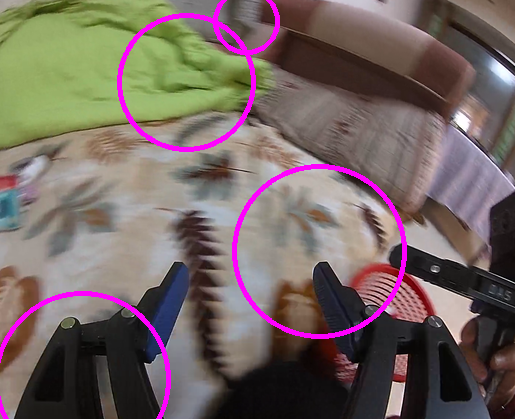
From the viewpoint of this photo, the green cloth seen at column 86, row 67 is 37.4 cm away.
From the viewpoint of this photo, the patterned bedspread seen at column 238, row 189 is 38.9 cm away.
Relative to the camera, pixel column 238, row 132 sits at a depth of 55.6 cm.
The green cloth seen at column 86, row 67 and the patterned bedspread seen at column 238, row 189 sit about 52.6 cm from each other.
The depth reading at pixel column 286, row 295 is 26.3 cm.
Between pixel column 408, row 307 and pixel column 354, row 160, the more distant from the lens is pixel column 354, row 160.
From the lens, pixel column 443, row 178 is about 131.0 cm away.
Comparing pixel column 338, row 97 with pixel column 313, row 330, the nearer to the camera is pixel column 313, row 330.
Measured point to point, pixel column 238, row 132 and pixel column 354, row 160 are 29.9 cm apart.
